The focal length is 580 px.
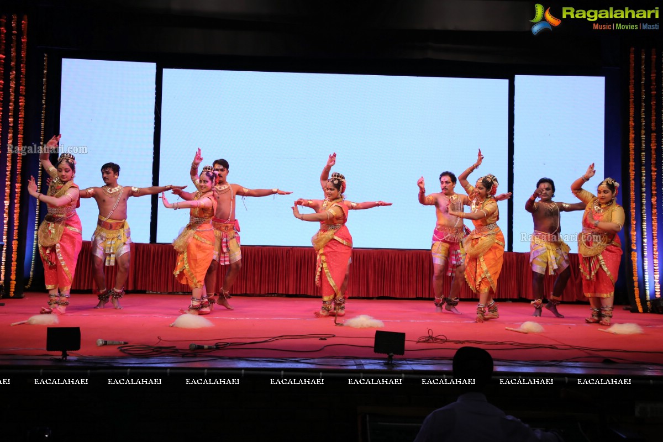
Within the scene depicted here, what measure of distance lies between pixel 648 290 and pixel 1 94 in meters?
8.61

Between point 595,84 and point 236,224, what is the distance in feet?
17.9

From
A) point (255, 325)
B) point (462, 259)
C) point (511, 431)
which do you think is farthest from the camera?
point (462, 259)

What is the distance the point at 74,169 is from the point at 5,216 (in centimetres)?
208

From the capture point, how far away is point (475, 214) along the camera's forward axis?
5.97 metres

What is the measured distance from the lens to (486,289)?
606 centimetres

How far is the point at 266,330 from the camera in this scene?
16.6ft

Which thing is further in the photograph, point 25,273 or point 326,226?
point 25,273

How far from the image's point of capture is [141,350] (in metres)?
3.93

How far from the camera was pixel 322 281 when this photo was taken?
6141 mm

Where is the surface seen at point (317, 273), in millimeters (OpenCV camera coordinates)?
(-144, 563, 6141)

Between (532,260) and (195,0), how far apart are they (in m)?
5.35

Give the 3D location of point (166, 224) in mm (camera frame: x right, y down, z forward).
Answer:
(-2300, 50, 8031)

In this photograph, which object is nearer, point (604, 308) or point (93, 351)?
point (93, 351)

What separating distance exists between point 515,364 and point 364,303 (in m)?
4.18

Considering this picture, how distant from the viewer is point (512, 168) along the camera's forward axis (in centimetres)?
805

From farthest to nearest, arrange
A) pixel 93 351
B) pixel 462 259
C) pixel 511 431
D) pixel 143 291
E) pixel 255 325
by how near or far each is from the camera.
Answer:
1. pixel 143 291
2. pixel 462 259
3. pixel 255 325
4. pixel 93 351
5. pixel 511 431

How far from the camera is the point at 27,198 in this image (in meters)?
7.57

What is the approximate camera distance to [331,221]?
6.18m

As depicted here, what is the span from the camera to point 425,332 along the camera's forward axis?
5156 millimetres

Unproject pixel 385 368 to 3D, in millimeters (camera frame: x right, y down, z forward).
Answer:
(318, 870, 3400)

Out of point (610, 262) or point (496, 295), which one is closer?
point (610, 262)

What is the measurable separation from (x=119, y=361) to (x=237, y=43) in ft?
17.7
